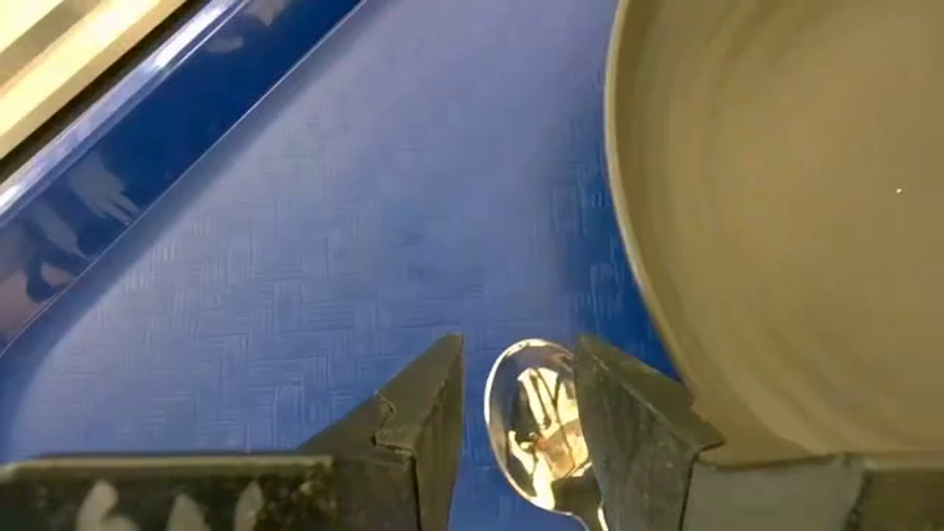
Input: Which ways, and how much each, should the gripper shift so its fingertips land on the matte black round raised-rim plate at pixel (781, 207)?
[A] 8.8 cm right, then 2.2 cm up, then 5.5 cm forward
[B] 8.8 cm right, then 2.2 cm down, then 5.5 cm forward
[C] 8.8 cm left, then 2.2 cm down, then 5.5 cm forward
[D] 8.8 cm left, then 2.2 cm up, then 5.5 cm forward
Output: [A] 8.8 cm right, then 2.2 cm up, then 5.5 cm forward
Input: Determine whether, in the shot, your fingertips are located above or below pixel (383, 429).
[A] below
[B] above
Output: [B] above
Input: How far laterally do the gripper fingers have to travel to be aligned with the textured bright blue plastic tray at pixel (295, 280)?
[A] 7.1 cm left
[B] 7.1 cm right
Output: [A] 7.1 cm left
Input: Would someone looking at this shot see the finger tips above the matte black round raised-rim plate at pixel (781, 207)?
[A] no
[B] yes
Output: [A] no
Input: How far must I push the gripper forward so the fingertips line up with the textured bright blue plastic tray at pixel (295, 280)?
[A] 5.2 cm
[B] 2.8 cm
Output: [A] 5.2 cm
